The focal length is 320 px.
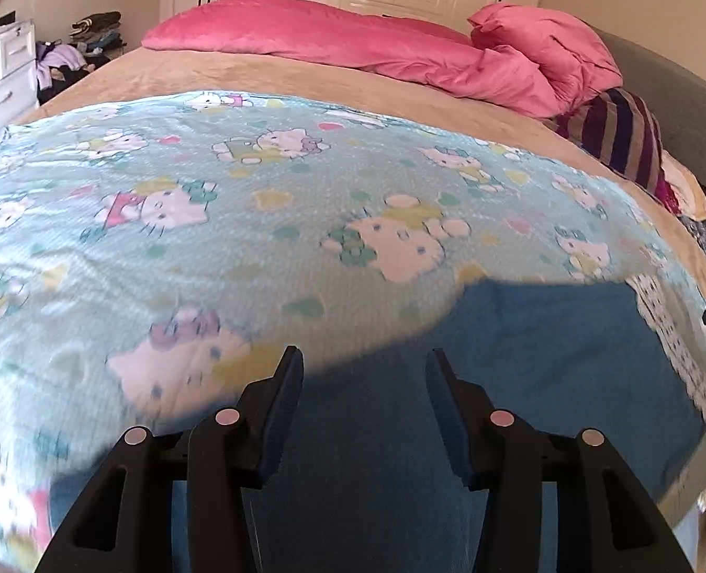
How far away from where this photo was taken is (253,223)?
250mm

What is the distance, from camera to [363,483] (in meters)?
0.13

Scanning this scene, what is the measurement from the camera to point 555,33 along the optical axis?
57.0 cm

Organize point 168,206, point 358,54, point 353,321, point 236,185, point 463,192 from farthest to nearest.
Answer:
1. point 358,54
2. point 463,192
3. point 236,185
4. point 168,206
5. point 353,321

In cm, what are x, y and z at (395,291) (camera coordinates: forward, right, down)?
(22.8, 3.0, 0.4)

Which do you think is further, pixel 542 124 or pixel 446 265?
pixel 542 124

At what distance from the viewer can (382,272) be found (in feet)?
0.78

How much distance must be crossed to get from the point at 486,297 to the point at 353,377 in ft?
0.38

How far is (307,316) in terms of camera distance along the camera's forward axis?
0.20m

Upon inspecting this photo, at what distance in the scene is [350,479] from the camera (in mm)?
130

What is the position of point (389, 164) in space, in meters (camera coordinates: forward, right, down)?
(0.345, 0.040, -0.138)

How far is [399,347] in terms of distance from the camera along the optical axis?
0.18 meters

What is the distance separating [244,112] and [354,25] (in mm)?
599

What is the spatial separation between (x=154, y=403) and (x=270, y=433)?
117 mm

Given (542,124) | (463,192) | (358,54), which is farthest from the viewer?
(542,124)

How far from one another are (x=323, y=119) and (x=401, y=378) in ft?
1.23

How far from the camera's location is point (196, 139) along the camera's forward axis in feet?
1.08

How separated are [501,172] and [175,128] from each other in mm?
451

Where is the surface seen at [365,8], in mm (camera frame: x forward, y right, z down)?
(1745, 72, -2091)

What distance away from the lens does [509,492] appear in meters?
0.05

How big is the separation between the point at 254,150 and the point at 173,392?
27.2 centimetres

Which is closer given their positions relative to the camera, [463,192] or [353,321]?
[353,321]
